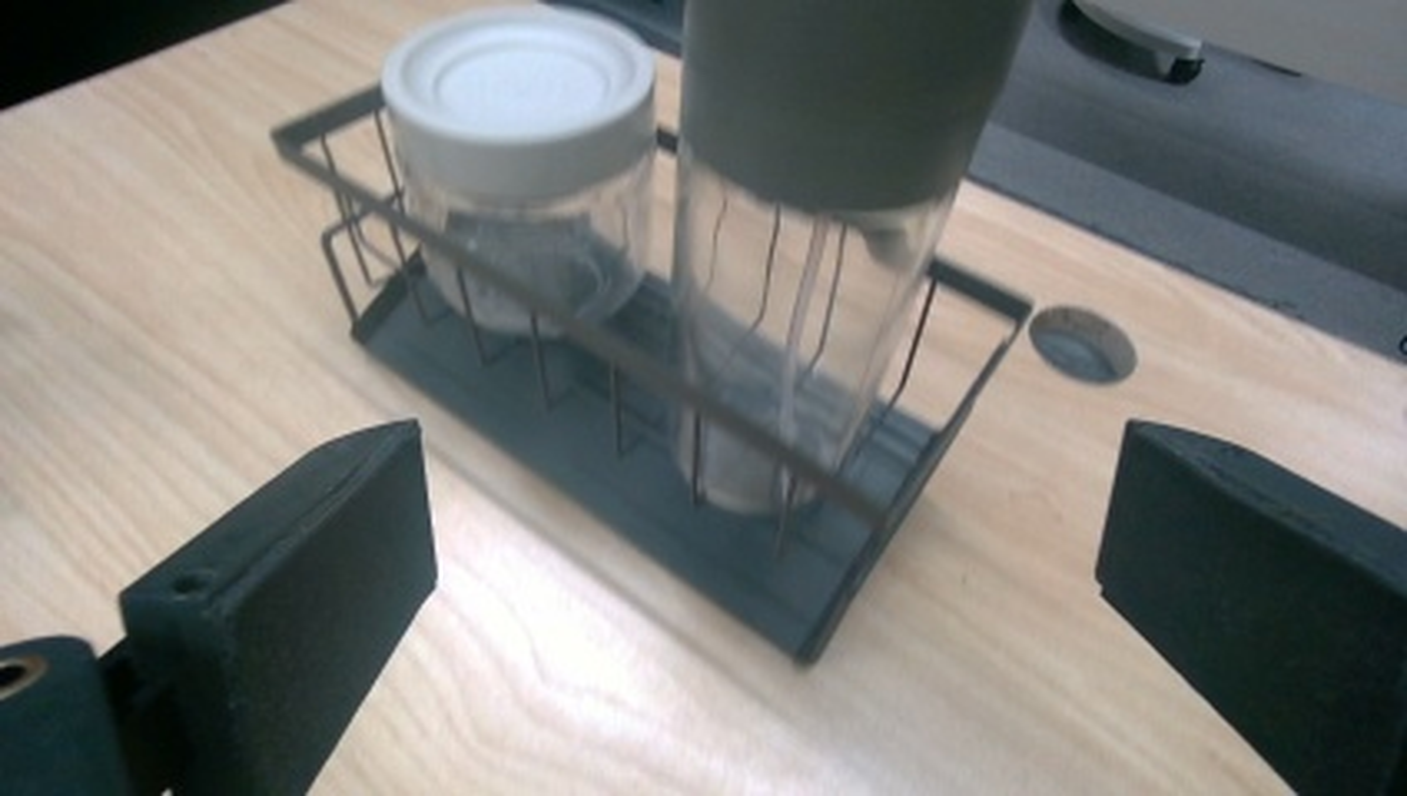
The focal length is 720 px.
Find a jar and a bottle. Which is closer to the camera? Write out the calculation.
Jar: pixel (522, 157), depth ≈ 19.5 cm
Bottle: pixel (831, 217), depth ≈ 14.6 cm
Depths: 14.6 < 19.5
Closer to the camera: bottle
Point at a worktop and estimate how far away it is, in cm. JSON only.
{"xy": [1083, 346], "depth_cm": 34.6}
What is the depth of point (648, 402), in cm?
27.7
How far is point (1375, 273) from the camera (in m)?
1.270
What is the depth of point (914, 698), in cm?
23.3
